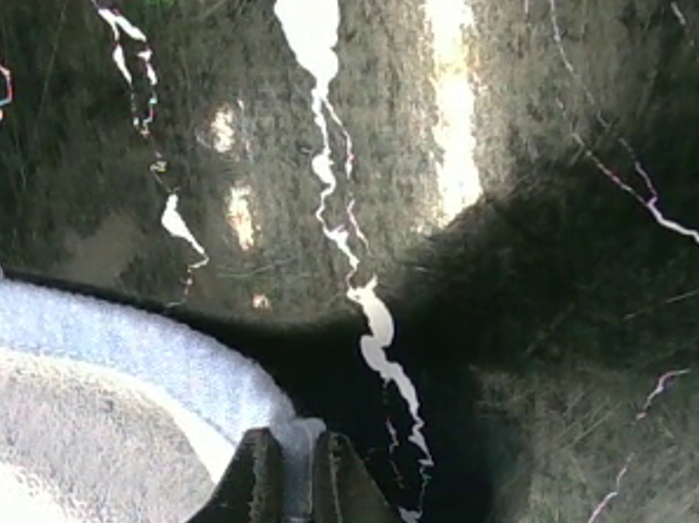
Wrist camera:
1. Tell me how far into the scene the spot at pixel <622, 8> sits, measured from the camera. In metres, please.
0.116 m.
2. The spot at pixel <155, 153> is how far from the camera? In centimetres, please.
16.3 cm.
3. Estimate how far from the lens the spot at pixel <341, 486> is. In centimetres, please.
11.6 cm.
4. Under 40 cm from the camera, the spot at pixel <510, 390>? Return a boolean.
True
